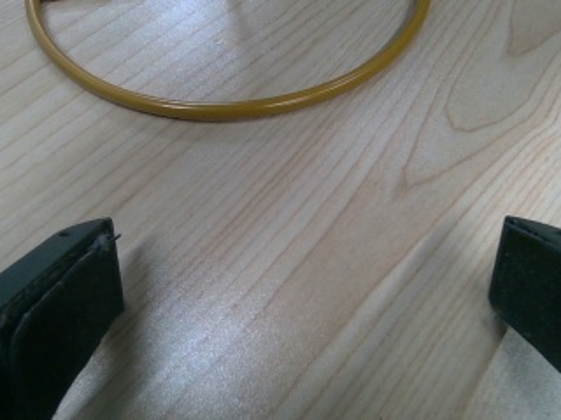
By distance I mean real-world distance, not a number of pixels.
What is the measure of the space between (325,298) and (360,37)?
0.315 ft

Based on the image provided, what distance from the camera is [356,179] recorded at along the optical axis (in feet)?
0.367

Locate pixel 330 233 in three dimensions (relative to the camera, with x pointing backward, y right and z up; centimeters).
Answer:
(-10.4, 1.3, -0.6)

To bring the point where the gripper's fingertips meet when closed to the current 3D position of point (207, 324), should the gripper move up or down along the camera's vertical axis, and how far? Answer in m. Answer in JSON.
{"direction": "down", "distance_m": 0.021}

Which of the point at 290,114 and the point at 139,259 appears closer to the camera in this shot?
the point at 139,259

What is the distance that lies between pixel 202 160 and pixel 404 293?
6.8 centimetres

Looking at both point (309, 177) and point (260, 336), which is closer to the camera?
point (260, 336)

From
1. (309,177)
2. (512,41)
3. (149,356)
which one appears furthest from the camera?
(512,41)

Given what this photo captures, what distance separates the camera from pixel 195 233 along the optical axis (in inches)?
4.07

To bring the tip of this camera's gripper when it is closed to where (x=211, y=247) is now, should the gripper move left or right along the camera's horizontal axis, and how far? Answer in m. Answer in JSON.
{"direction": "left", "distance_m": 0.024}

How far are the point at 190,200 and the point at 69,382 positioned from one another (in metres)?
0.055

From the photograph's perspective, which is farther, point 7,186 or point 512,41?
point 512,41

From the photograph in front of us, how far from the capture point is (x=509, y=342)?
0.304 ft

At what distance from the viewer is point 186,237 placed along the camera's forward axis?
0.103 meters

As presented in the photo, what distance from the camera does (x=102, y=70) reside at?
129 millimetres

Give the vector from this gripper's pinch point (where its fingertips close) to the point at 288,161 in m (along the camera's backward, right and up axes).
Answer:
(0.000, -0.003, 0.022)

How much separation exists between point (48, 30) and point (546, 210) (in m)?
0.177

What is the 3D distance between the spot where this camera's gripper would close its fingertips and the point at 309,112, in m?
0.040

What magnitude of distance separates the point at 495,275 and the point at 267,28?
0.110m

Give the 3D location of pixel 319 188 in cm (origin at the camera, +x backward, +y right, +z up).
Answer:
(-11.0, 1.1, 0.6)

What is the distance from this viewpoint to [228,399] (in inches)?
3.37

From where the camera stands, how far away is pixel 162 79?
0.419 feet

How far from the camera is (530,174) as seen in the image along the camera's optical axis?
11.4cm

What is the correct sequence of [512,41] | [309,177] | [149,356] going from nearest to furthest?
[149,356] → [309,177] → [512,41]

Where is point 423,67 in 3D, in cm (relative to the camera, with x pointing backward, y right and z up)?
(-13.2, 4.9, 4.9)

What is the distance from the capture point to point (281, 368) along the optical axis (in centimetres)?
8.9
